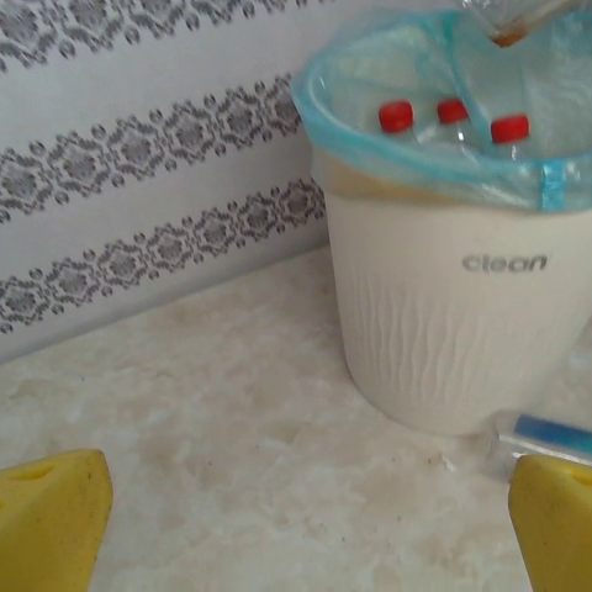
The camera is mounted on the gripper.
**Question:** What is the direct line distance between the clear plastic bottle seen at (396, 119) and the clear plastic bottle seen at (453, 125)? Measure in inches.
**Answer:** Around 2.5 inches.

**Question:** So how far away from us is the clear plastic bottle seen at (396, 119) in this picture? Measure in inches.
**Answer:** Approximately 17.0 inches.

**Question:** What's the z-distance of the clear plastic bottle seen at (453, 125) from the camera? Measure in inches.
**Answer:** 18.0 inches, roughly.

